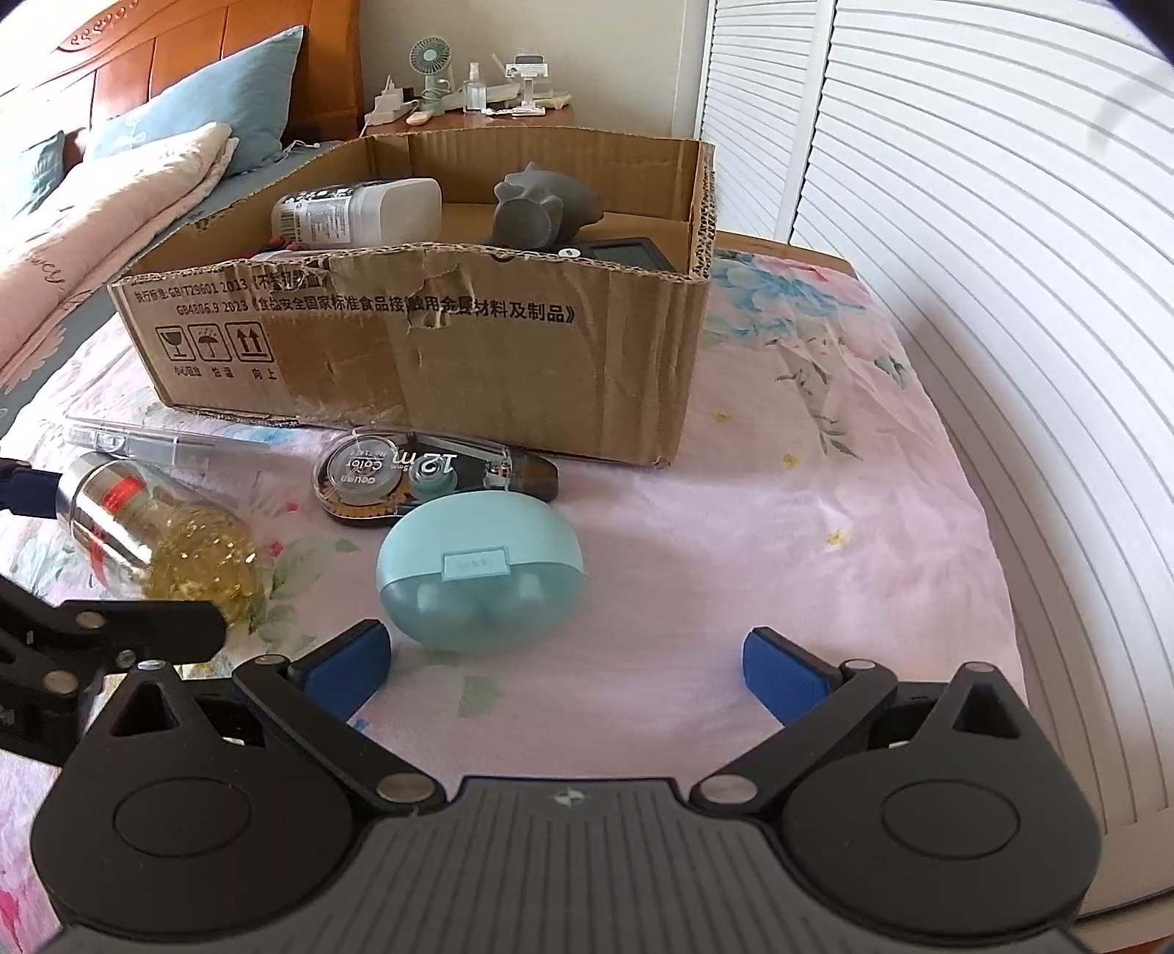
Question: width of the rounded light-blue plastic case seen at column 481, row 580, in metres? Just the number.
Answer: 0.058

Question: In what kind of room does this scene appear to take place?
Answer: The scene appears to take place in a bedroom, as a bed with a wooden headboard is visible in the background.

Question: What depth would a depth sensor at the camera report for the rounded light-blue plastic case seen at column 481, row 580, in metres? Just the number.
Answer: 0.141

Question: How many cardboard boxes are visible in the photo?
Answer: One cardboard box

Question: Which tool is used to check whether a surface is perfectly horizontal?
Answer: A spirit level

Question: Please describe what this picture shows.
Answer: A gripper with blue-tipped fingers faces a rounded light-blue plastic case, a correction tape dispenser and other small items on a floral cloth, with an open cardboard box of objects behind them.

